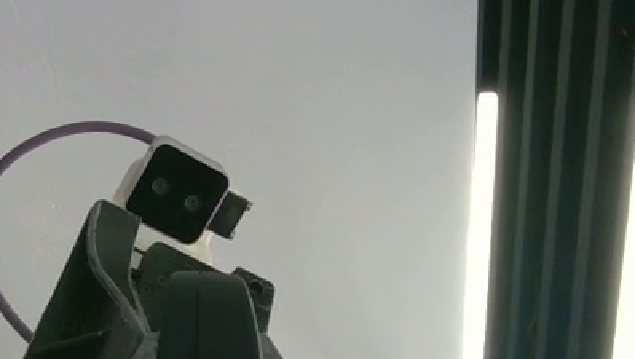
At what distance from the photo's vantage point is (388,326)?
3.148 ft

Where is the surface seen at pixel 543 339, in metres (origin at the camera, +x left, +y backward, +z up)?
(-0.862, -2.765, -0.624)

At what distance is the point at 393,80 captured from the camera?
0.908 metres

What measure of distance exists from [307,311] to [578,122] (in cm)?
199.7

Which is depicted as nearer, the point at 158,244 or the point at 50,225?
the point at 158,244

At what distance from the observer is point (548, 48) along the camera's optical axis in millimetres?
2737

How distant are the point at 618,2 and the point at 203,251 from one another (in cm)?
243.3

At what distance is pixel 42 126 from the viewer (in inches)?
29.80

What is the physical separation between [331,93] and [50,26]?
342 millimetres

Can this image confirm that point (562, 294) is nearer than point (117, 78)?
No

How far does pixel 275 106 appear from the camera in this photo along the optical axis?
2.813 feet

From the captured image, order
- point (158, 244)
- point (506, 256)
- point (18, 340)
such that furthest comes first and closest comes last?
point (506, 256), point (18, 340), point (158, 244)

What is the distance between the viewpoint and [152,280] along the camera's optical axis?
29.9cm

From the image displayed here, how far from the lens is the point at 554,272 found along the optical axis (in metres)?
2.692

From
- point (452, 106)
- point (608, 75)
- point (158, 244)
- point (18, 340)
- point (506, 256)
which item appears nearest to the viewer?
point (158, 244)

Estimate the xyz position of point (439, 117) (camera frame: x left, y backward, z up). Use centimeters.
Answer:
(-15.3, -94.0, 7.8)

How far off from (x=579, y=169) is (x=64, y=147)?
2250mm

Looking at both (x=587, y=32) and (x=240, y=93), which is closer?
(x=240, y=93)

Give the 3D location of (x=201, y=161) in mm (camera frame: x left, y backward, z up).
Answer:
(57, -336, 8)

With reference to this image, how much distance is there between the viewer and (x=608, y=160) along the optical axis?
2.548 metres

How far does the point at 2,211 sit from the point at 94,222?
0.542 m

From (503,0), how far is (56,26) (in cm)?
240.9

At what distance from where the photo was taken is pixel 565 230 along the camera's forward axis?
8.757 ft
